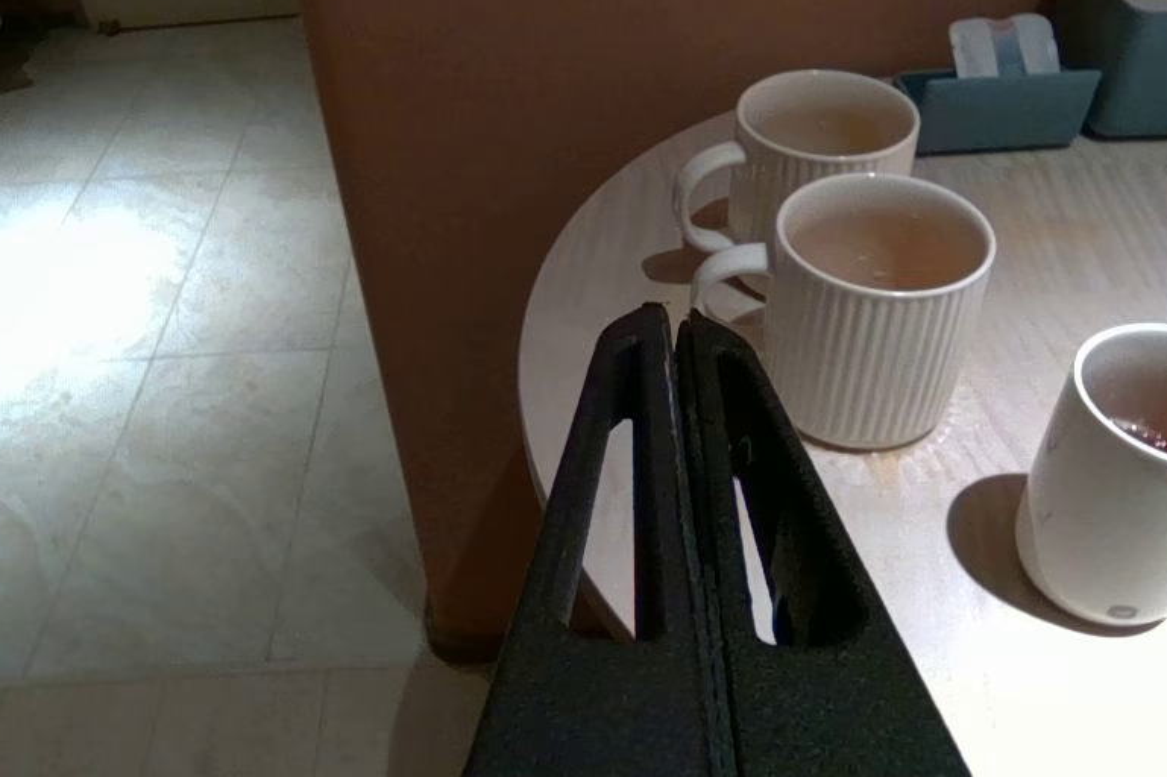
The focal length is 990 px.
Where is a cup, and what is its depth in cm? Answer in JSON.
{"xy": [876, 257], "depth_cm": 48.3}
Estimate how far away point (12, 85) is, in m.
2.331
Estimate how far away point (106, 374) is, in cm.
159.9
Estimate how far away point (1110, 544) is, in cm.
35.7
